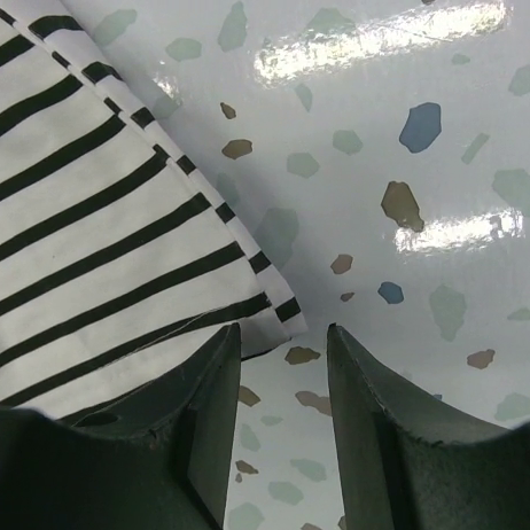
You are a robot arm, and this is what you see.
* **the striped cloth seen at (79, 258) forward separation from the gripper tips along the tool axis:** 0.035 m
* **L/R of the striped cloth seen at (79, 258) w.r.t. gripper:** Left
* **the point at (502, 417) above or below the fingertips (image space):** Below
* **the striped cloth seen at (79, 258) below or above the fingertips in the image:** Above
